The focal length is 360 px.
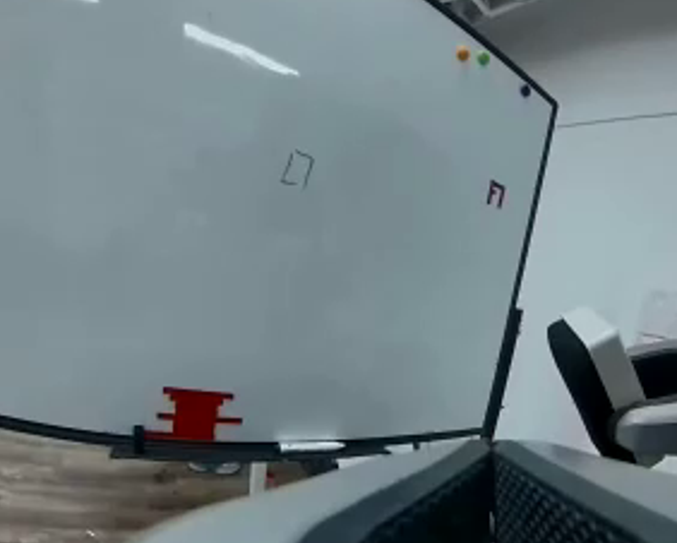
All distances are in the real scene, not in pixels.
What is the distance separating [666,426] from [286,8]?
729 mm

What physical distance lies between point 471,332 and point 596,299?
0.921 meters

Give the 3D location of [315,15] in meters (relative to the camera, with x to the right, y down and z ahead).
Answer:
(-0.069, -0.432, 0.577)

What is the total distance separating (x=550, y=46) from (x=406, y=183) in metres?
1.986

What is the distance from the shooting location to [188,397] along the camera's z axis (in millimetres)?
573

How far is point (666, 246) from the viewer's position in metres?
1.024

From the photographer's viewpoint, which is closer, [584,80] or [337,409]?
[337,409]

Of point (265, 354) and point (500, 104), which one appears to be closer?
point (265, 354)

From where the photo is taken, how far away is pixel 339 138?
0.621m

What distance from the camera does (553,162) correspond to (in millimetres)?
1602

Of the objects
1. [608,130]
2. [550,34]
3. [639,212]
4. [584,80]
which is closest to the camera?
[639,212]

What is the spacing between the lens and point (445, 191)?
0.708m

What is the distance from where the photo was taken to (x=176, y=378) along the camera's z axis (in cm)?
56.5

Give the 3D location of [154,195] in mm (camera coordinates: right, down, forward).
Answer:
(-264, -102, 533)

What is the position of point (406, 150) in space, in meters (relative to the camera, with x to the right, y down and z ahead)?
(0.119, -0.231, 0.669)

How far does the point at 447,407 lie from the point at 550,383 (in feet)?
3.079

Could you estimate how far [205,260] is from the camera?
1.861 feet

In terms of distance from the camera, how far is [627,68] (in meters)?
1.281

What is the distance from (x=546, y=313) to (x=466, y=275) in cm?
100.0

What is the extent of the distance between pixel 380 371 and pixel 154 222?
0.450 metres

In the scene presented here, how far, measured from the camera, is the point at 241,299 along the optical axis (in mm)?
590

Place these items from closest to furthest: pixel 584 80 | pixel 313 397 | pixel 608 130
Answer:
pixel 313 397
pixel 608 130
pixel 584 80

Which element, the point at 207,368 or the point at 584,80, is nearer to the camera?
the point at 207,368
